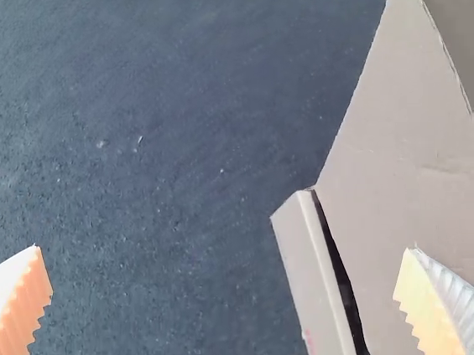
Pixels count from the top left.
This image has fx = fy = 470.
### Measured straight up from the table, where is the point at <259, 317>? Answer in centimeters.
~0.0 cm

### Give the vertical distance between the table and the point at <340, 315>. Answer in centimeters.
~9.1 cm

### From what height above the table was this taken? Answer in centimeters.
~28.2 cm

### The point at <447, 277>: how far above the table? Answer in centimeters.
~17.5 cm

